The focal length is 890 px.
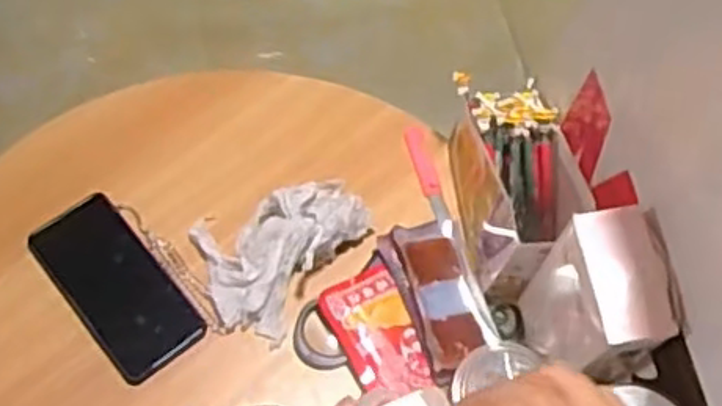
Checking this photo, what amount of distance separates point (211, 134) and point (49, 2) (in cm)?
100.1

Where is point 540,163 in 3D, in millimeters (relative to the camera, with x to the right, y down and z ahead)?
(152, -33, 762)

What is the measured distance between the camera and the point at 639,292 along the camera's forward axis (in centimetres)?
58.4

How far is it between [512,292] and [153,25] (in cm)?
119.6

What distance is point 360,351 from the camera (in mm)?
731

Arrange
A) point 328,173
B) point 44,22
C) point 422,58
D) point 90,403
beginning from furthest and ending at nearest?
1. point 44,22
2. point 422,58
3. point 328,173
4. point 90,403

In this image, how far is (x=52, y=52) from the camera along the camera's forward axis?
1669 millimetres

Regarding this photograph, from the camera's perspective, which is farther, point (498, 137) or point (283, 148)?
point (283, 148)

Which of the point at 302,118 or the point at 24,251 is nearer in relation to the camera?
the point at 24,251

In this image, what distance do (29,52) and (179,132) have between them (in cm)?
95.1

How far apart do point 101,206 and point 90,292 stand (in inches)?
3.05

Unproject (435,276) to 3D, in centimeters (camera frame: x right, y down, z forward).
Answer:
(6.3, 6.3, 76.1)

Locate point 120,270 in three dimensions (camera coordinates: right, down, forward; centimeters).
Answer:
(-20.2, 5.7, 74.3)

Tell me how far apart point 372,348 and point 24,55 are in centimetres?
118.9

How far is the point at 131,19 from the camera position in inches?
68.04

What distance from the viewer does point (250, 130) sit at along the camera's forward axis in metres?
0.839

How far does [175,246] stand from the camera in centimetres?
76.5

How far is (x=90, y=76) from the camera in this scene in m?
1.693

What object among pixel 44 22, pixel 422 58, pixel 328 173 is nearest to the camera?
pixel 328 173

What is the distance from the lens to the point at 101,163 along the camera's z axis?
0.816 metres

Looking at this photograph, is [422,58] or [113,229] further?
[422,58]

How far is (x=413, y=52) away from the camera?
1.520m

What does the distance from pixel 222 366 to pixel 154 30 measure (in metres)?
1.156
